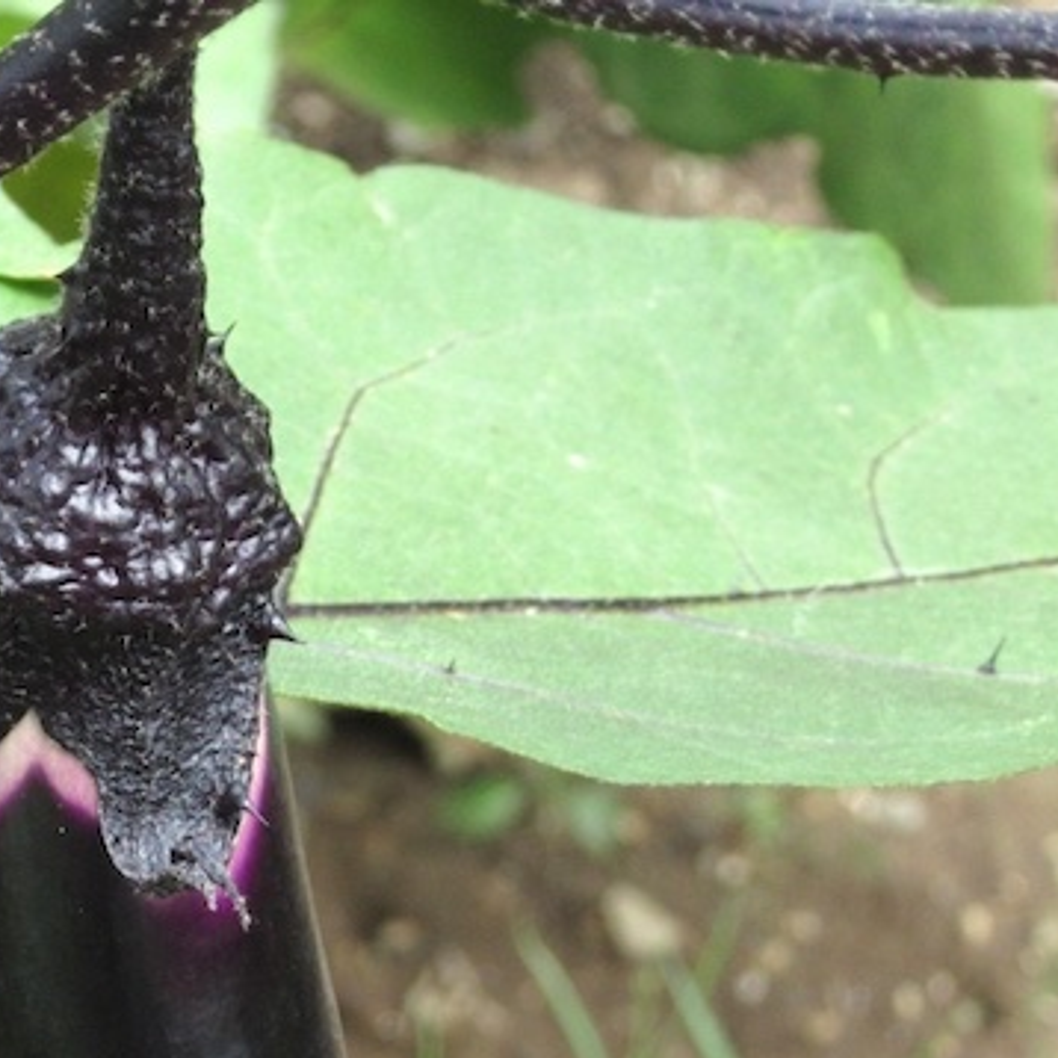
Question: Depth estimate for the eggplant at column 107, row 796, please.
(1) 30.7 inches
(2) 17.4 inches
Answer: (2) 17.4 inches

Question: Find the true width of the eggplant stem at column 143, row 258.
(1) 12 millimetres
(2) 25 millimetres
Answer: (1) 12 millimetres

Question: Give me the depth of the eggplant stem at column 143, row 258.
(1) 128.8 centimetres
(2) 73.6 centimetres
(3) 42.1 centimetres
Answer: (3) 42.1 centimetres

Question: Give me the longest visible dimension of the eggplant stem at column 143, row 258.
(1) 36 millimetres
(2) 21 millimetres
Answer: (1) 36 millimetres

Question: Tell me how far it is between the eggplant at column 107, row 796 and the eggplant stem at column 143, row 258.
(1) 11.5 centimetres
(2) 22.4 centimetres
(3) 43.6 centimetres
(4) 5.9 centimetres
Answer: (4) 5.9 centimetres

